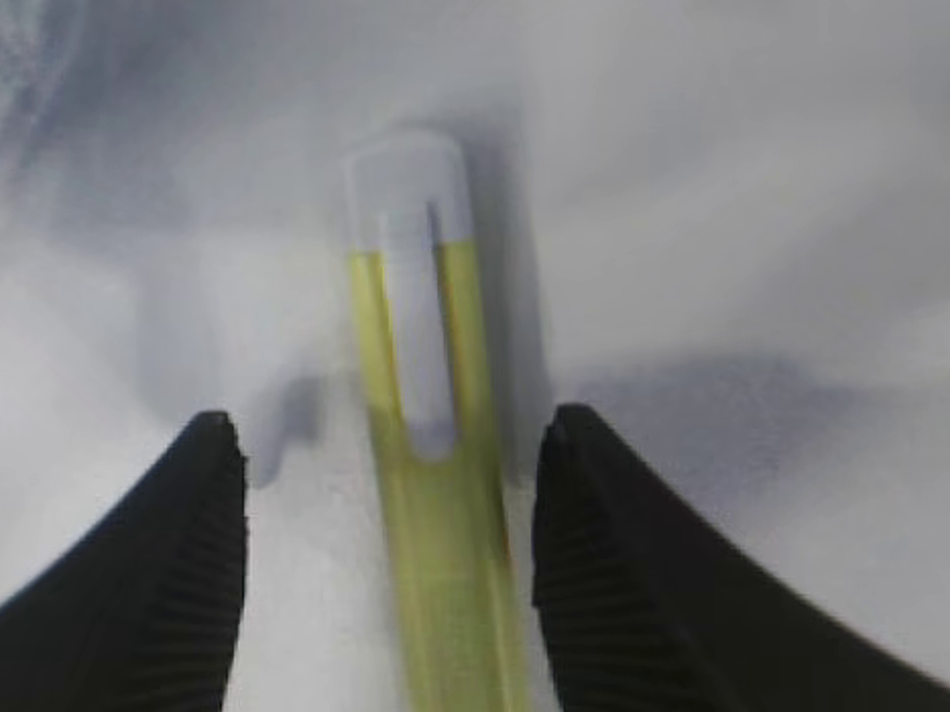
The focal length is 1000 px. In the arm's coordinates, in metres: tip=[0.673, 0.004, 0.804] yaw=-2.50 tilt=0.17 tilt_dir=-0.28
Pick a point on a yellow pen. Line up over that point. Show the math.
Yellow pen: at (430, 472)
Where the gripper would land: (382, 437)
Error right in the picture ≈ 0.007 m
Error up in the picture ≈ -0.003 m
Picture right, in the arm's axes = (cos(yaw), sin(yaw)) = (cos(-2.50), sin(-2.50)) = (-0.801, -0.598)
Picture up, in the arm's axes = (-sin(yaw), cos(yaw)) = (0.598, -0.801)
Move = error right × picture right + error up × picture up = 0.007 × (-0.801, -0.598) + (-0.003) × (0.598, -0.801) = (-0.007, -0.002) m
Goal = tip + move = (0.673, 0.004) + (-0.007, -0.002) = (0.666, 0.002) m
Length of the move = √((-0.007)² + (-0.002)²) = 0.007 m
Lined up to begin with (within 0.02 m)? 0.007 < 0.02, so yes
